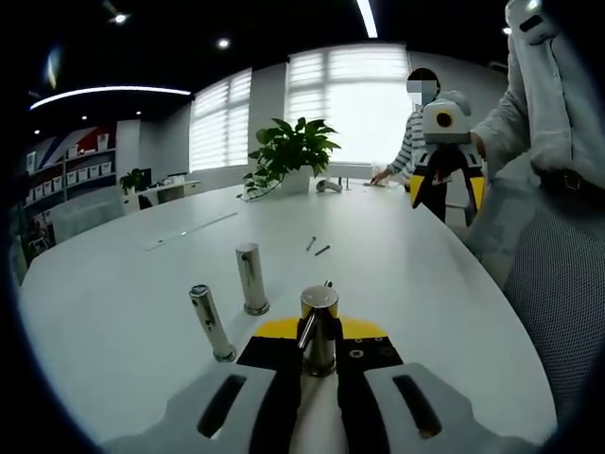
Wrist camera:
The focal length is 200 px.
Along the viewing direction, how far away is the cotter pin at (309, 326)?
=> 90 mm
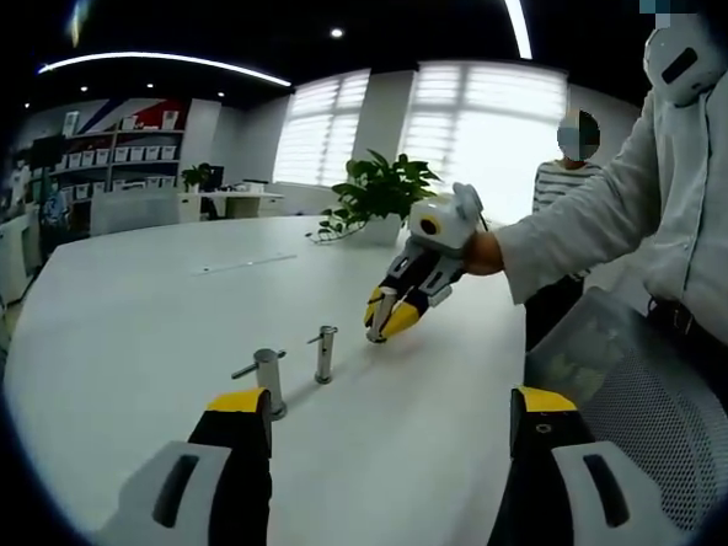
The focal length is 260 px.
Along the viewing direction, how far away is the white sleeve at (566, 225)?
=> 269 mm
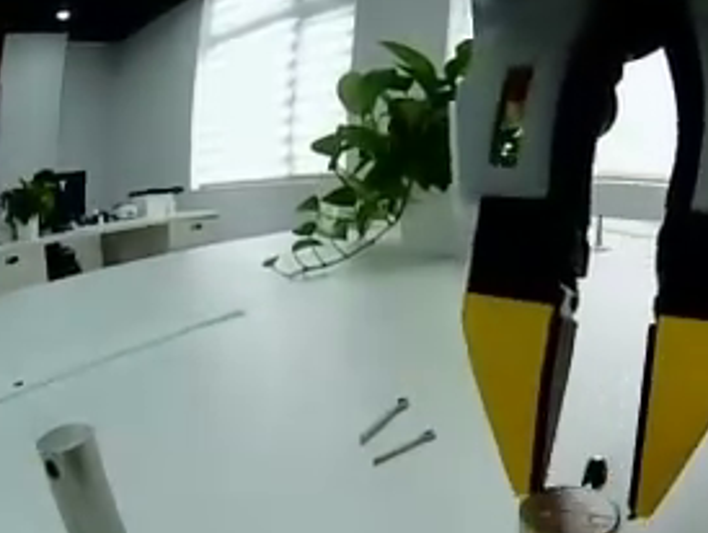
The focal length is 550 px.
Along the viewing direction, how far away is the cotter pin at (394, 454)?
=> 247 mm
